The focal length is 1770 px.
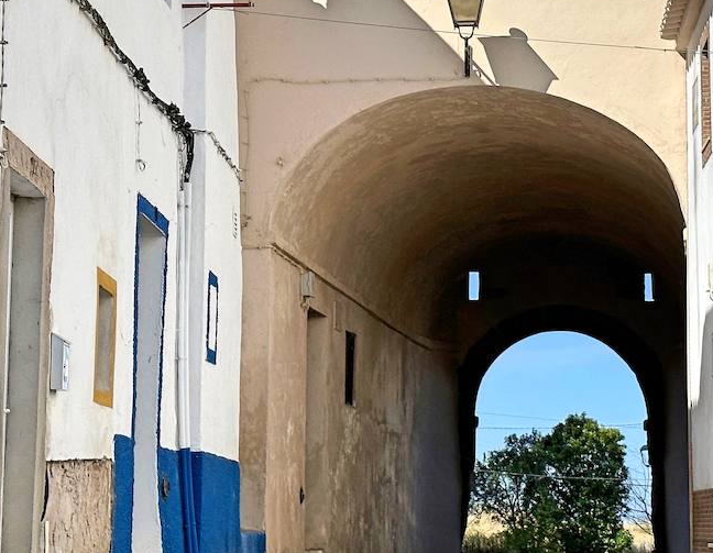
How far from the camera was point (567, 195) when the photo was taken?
21224 mm

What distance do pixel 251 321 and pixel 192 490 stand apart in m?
2.74

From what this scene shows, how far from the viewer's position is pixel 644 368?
1160 inches

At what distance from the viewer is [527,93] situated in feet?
52.3

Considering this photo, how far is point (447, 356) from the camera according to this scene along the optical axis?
27.2 metres

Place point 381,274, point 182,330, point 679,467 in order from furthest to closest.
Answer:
point 679,467 > point 381,274 > point 182,330

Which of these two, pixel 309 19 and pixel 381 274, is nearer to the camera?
pixel 309 19

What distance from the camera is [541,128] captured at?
56.7 ft

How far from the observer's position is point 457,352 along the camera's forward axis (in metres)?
27.9

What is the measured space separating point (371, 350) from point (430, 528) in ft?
17.0

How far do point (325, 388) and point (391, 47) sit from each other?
4.03m

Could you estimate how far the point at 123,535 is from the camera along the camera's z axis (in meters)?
11.4

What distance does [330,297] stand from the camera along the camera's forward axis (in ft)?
60.8

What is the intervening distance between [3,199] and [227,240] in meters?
6.39

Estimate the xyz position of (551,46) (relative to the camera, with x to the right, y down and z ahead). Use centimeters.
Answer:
(176, -208, 1583)

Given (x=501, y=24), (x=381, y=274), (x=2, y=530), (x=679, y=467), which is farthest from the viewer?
(x=679, y=467)

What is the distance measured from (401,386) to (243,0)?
8399mm

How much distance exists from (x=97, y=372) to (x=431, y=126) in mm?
6721

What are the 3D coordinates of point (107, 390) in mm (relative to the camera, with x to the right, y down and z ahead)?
(-1547, 710, 11213)

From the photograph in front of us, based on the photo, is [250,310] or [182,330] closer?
[182,330]

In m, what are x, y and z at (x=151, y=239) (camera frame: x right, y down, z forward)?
(-1.49, -0.27, 13.00)

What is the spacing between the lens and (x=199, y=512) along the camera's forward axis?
44.3ft

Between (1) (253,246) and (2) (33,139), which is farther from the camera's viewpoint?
(1) (253,246)
